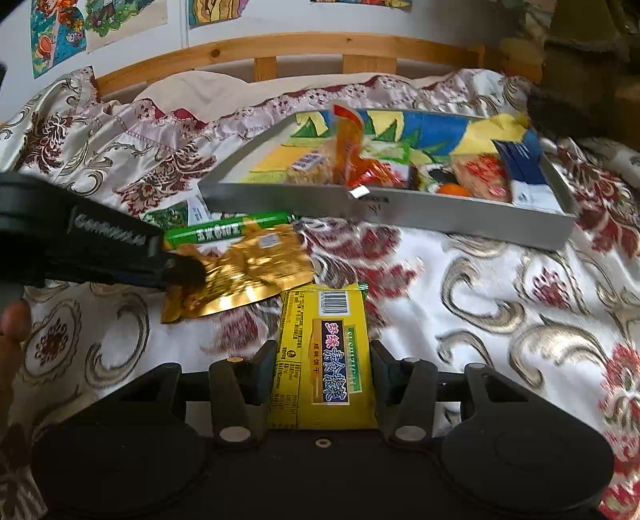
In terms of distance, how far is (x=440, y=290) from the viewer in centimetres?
19.6

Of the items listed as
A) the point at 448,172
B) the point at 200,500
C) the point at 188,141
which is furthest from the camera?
the point at 188,141

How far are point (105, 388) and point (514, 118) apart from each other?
0.520 metres

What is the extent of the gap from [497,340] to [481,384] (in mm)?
105

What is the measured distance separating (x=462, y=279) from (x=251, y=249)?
15.4 cm

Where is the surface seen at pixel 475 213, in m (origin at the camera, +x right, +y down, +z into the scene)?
(0.114, -0.047, 0.202)

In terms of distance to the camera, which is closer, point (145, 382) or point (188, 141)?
point (145, 382)

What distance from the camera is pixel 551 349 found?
14.3 centimetres

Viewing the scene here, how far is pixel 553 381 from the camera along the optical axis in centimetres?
12.8

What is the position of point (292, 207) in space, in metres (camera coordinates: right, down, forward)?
(-0.028, -0.060, 0.256)

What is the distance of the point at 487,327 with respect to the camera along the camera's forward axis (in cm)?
16.7

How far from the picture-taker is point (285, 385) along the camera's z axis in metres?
0.127

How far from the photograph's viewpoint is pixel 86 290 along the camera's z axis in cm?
18.8

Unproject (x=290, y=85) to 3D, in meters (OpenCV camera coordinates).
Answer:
(-0.066, -0.373, 0.498)

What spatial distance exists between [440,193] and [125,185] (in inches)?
16.72

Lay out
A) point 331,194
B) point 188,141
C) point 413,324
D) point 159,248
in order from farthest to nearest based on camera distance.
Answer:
1. point 188,141
2. point 331,194
3. point 413,324
4. point 159,248

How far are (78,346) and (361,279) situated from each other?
0.691 ft

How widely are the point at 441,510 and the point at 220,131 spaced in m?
0.571

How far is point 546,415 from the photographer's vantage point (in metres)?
0.052

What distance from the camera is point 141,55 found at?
481mm

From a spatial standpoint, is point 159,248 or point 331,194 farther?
point 331,194

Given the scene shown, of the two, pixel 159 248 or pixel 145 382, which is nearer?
pixel 145 382

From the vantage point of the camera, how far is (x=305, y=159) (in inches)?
11.23
